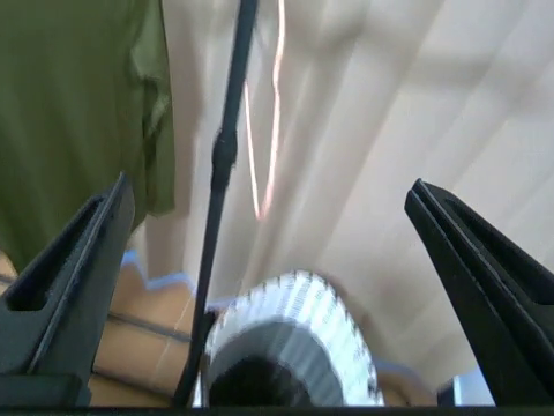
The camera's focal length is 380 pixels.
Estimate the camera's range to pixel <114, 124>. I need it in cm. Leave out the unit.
57.4
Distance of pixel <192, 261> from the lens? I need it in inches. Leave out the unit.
46.1
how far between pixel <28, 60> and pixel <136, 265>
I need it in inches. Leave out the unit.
32.7
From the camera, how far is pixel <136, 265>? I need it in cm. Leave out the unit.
116.2
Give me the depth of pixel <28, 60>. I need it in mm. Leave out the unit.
428
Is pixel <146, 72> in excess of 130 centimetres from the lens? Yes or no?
no
